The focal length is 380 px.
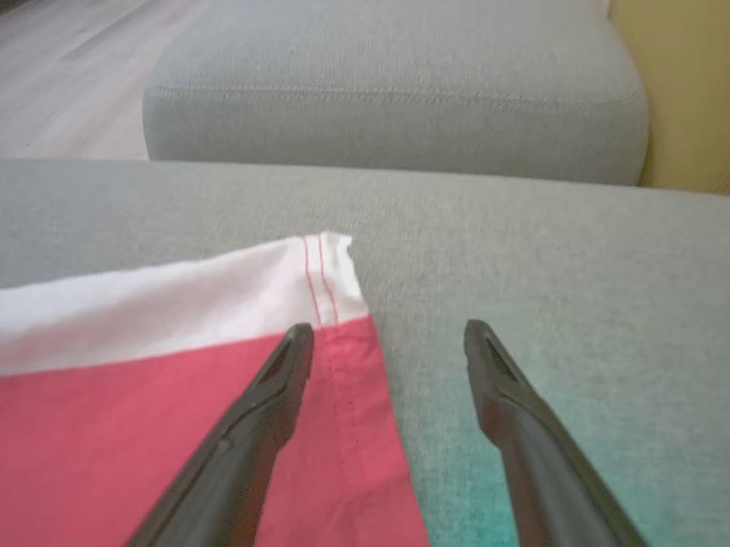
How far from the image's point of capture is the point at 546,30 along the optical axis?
1.341 feet

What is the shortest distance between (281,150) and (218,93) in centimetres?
8.2

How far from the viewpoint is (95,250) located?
183 millimetres

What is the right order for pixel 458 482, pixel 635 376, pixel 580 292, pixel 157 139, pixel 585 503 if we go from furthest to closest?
pixel 157 139 → pixel 580 292 → pixel 635 376 → pixel 458 482 → pixel 585 503

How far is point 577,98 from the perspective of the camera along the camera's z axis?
35.5cm

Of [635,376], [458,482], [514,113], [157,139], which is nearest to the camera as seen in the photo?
[458,482]

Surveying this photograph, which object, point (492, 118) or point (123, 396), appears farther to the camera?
point (492, 118)

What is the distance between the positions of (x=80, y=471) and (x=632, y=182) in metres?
0.49

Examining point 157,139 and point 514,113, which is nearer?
point 514,113

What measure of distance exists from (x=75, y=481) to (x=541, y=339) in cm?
15.9

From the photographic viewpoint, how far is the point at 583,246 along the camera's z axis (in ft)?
0.56

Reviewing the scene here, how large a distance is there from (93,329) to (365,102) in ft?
1.05

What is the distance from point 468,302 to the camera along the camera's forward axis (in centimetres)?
14.9

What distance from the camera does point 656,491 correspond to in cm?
9.9

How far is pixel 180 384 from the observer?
0.12 m

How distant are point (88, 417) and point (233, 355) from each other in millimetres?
48

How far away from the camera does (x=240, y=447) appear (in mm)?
70

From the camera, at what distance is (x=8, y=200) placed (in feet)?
0.73

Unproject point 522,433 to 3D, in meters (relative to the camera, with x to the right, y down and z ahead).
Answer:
(0.030, 0.031, 0.068)

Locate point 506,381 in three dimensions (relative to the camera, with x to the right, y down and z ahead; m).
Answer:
(0.032, 0.024, 0.082)

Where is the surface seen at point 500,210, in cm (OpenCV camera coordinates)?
(7.0, -3.3, 19.3)

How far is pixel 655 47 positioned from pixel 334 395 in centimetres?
53.2

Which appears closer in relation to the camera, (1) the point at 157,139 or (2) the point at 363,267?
(2) the point at 363,267
